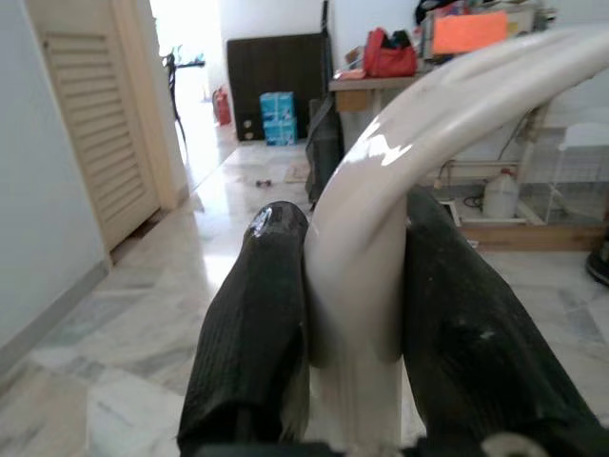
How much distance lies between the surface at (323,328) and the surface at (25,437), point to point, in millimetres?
About 1200 millimetres, straight-line.
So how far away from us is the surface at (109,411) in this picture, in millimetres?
Estimated at 965 millimetres.
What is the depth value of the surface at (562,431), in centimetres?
Around 7.6 centimetres.
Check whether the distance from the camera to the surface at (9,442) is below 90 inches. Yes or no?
Yes
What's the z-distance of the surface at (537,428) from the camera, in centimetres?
That's 7.7 centimetres.
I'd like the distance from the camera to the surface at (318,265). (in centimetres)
Somewhere near 6.8 centimetres.
